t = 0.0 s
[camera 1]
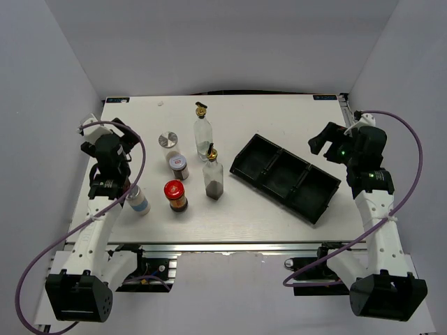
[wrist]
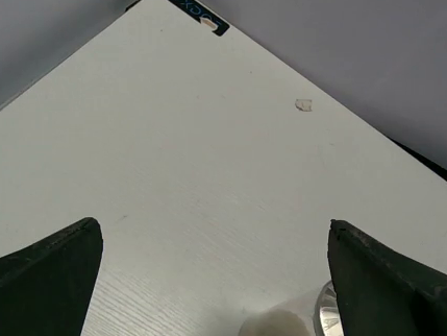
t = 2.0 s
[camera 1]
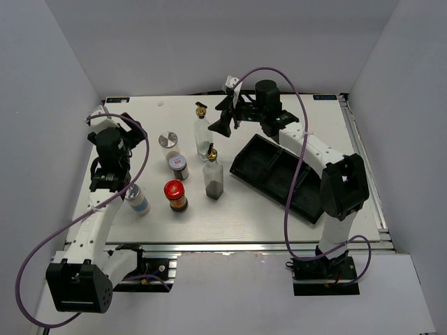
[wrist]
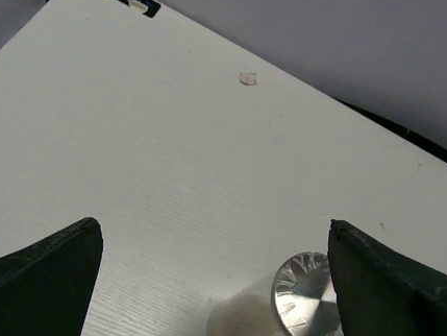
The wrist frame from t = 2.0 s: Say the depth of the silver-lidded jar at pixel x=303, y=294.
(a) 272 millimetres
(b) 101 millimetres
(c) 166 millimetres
a
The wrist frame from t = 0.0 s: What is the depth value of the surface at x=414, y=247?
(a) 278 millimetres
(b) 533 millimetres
b
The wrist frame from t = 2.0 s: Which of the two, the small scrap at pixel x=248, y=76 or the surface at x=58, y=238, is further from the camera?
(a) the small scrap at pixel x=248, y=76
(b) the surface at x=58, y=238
a
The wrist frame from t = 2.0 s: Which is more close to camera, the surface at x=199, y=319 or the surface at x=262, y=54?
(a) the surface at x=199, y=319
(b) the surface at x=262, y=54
a
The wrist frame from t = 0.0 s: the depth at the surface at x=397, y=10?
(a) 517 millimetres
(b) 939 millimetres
a
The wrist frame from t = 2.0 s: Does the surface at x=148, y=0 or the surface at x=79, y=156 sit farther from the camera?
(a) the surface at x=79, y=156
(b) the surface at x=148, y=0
b
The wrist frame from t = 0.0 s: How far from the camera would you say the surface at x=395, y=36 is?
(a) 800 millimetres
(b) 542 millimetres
b
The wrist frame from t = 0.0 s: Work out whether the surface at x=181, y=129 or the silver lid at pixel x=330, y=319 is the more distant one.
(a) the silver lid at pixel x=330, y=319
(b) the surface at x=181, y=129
b
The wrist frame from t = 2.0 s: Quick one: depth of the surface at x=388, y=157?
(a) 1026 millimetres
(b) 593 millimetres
b
